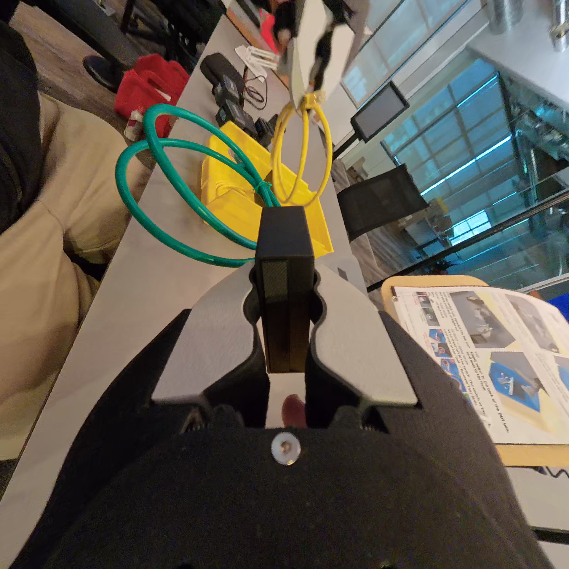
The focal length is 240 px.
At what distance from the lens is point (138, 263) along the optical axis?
327 mm

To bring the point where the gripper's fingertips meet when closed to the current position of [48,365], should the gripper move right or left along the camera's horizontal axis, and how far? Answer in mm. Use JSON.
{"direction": "left", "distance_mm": 250}

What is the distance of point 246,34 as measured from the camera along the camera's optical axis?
134.0 centimetres

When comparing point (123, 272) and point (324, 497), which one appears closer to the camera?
point (324, 497)

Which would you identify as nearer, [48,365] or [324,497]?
[324,497]

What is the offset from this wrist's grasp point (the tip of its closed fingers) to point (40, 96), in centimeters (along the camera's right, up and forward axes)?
(-33.5, 24.7, 18.4)

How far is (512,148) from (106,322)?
7.279m

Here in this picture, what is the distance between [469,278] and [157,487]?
2.169ft

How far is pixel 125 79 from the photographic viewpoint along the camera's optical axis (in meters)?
1.211

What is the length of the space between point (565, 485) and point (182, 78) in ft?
15.759

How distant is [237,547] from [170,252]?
384 mm

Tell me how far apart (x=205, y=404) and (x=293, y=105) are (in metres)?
0.313

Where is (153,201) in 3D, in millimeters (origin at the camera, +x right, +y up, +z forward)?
(-214, 137, 391)

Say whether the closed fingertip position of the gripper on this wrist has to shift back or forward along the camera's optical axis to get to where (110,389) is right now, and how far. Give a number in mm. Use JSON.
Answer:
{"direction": "back", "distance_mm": 80}

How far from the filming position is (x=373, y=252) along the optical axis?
149.68 inches

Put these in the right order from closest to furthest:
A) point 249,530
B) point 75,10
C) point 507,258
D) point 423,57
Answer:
point 249,530
point 75,10
point 423,57
point 507,258

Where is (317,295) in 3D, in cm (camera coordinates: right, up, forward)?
(1.4, -0.5, 10.0)

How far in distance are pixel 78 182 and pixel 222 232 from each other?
29.3 cm

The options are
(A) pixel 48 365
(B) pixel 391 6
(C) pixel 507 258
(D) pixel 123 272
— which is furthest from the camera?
(C) pixel 507 258

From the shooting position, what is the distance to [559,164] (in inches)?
154.07

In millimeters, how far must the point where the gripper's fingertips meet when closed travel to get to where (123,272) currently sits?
264

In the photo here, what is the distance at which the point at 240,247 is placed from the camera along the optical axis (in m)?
0.491

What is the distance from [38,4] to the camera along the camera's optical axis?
1.035 ft

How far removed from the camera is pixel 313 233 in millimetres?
613

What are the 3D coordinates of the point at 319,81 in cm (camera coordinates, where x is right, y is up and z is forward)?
(4.0, 22.9, 26.9)

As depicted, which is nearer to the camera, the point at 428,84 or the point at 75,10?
the point at 75,10

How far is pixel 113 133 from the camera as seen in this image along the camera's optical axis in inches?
15.12
